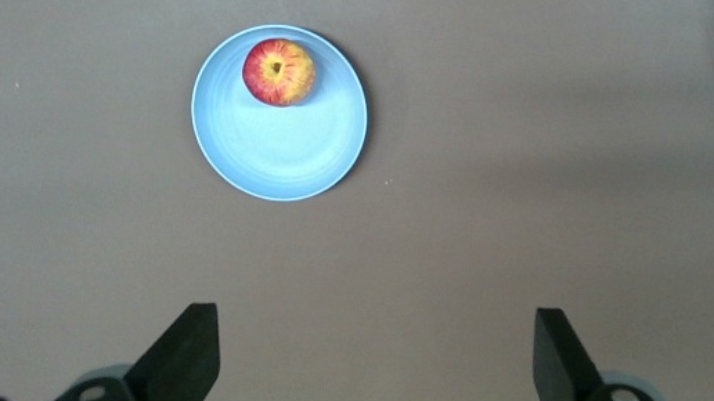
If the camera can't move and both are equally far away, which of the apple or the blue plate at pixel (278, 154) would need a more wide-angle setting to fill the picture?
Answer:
the blue plate
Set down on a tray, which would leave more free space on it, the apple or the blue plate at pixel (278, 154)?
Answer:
the apple
